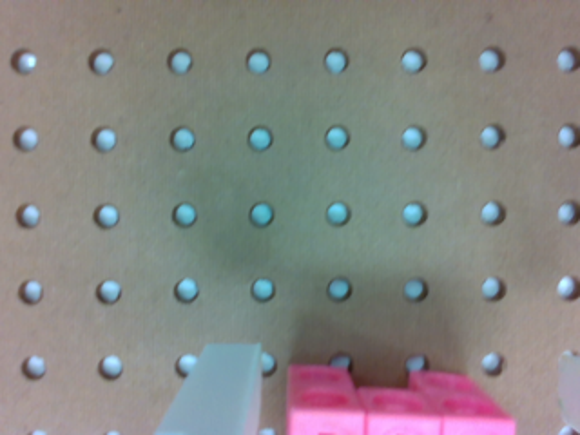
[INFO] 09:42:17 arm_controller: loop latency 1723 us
### In terms of depth, which comes first from the camera: the spot at pixel x=385, y=167 or the pink block at x=397, y=403?
the pink block at x=397, y=403

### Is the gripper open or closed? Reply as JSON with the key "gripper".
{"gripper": "open"}

### From where this photo was taken, how far away is the spot at pixel x=528, y=296 in cm?
17.1 cm

### Give the depth of the spot at pixel x=144, y=211 relative to the camera. In cm, please.
17.0 cm

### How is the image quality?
Slightly soft and grainy

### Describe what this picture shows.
A brown board with rows of round holes fills the view, with a pink blocky object at the bottom and pale gripper fingers on either side of it.

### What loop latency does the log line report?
The log line reports a loop latency of 1723 us.

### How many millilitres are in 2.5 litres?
2500 millilitres

